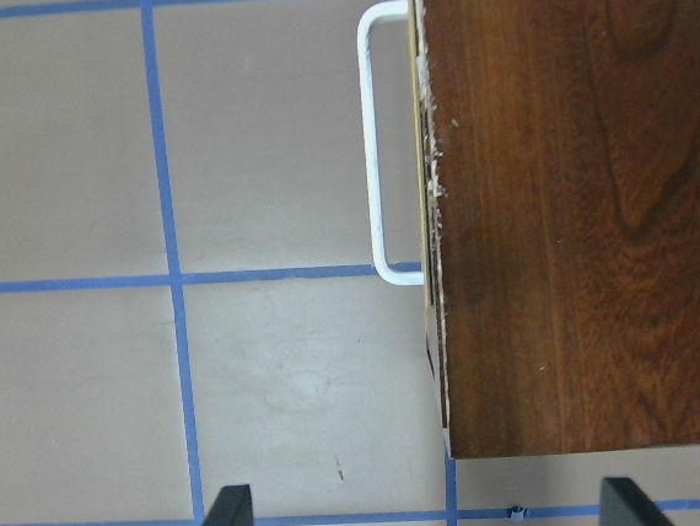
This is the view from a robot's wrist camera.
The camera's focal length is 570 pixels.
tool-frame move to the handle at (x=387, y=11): left by 0.01 m, up by 0.20 m and forward by 0.19 m
